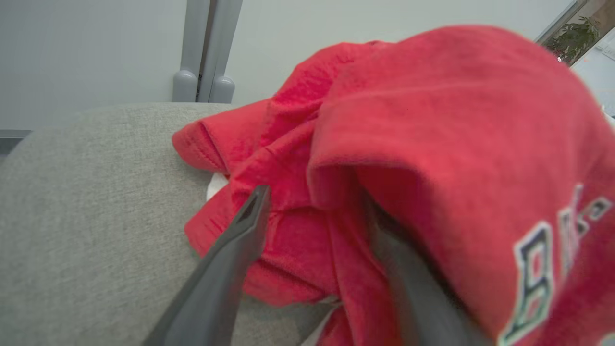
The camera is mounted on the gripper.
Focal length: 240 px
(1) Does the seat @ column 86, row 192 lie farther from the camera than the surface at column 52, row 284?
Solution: Yes.
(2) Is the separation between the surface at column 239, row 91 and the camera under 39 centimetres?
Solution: No.
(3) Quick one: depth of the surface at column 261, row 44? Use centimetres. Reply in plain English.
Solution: The depth at the surface at column 261, row 44 is 43.2 centimetres.
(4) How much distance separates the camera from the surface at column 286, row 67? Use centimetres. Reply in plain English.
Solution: Measured from the camera, the surface at column 286, row 67 is 48.7 centimetres away.
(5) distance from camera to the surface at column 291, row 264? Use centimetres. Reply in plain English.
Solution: The surface at column 291, row 264 sits 10.1 centimetres from the camera.
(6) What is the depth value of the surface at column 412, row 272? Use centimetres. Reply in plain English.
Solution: The surface at column 412, row 272 lies at roughly 6.8 centimetres from the camera.
